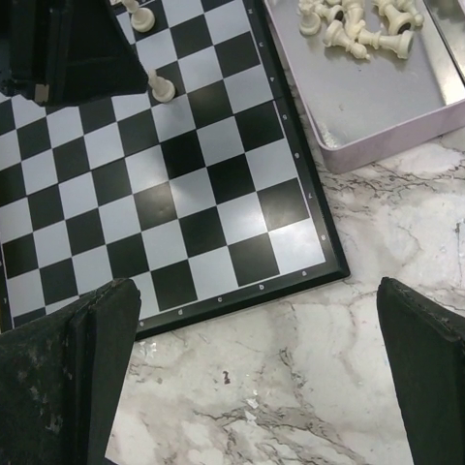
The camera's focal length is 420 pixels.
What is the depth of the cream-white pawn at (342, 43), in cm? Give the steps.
Actual size: about 3.1 cm
Endpoints: (327, 27), (356, 57)
Size in pixels = sqrt((356 - 327)^2 + (57 - 27)^2) = 42 px
Depth = focal length * actual size / size in pixels = 420 * 3.1 / 42 = 31.0 cm
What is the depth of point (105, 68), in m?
0.247
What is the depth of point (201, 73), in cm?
33.4
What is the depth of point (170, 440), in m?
0.310
